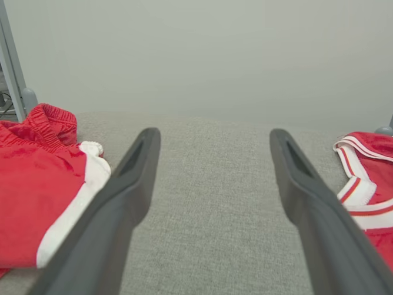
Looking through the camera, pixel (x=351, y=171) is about 30 cm away.
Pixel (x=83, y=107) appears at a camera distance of 86 cm.
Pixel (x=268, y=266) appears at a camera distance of 22 cm.
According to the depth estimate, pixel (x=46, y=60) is 80 cm from the camera.
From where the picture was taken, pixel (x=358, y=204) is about 24 cm away.
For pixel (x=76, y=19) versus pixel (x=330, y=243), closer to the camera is pixel (x=330, y=243).
